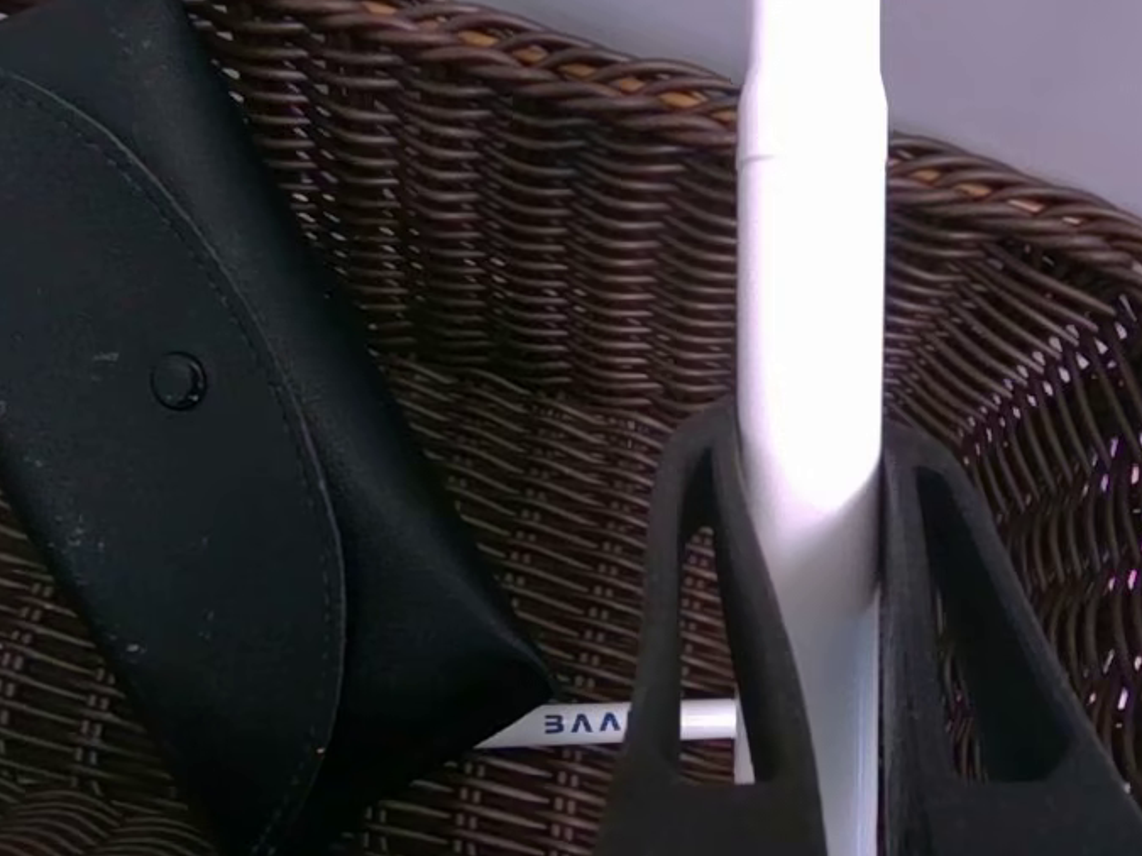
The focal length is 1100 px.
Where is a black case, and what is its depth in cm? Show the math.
Position in the image: (126, 305)
Endpoints: (3, 482), (344, 298)
Size in pixels = √((344 − 3)² + (482 − 298)²) = 387 px
Physical size ≈ 6.9 cm
Distance = focal length × physical size ÷ size in pixels = 1100 × 6.9 ÷ 387 = 19.6 cm
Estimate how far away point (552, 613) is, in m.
0.276
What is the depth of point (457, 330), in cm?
28.9
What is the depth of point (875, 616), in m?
0.122
